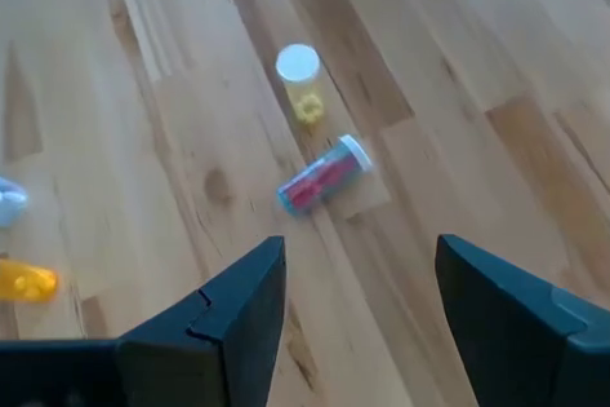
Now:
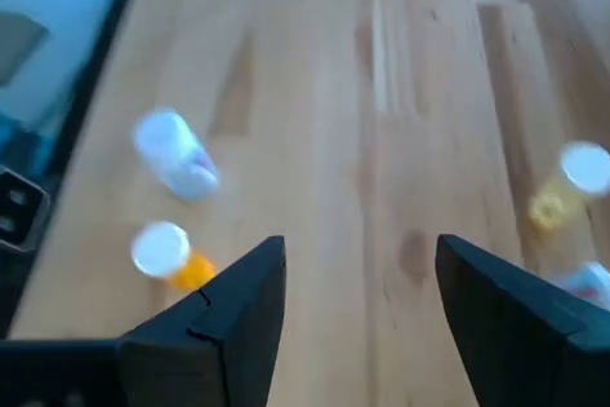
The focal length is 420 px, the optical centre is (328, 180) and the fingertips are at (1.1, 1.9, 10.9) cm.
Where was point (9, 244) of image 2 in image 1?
out of view
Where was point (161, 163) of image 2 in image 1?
out of view
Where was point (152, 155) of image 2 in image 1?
out of view
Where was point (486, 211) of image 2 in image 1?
[264, 127]
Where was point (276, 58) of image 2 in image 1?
[46, 67]
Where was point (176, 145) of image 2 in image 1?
out of view
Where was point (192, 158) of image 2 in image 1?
out of view
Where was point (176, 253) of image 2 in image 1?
out of view
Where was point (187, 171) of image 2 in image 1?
out of view
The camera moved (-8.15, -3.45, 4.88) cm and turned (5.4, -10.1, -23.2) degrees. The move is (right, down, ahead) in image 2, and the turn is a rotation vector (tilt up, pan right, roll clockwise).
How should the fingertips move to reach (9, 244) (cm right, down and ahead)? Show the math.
Match in image 1: out of view, so can't triangulate
Depth by eye ≈ 25.5 cm
Right of the camera ≈ -19.7 cm
Down from the camera ≈ 4.0 cm
Offset = (right, down, depth) − fingertips = (-19.7, 4.0, 25.5) − (1.1, 1.9, 10.9) = (-20.8, 2.1, 14.6) cm
Is that point where the fingertips would close? no
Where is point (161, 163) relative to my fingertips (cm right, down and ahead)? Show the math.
Match in image 1: out of view, so can't triangulate
Depth by eye ≈ 24.6 cm
Right of the camera = (x − centre x) × depth ÷ focal length = (161 − 328) × 24.6 ÷ 420 = -9.8 cm
Down from the camera = (y − centre y) × depth ÷ focal length = (163 − 180) × 24.6 ÷ 420 = -1.0 cm
Offset = (right, down, depth) − fingertips = (-9.8, -1.0, 24.6) − (1.1, 1.9, 10.9) = (-10.9, -2.9, 13.7) cm
Is that point where the fingertips would close? no
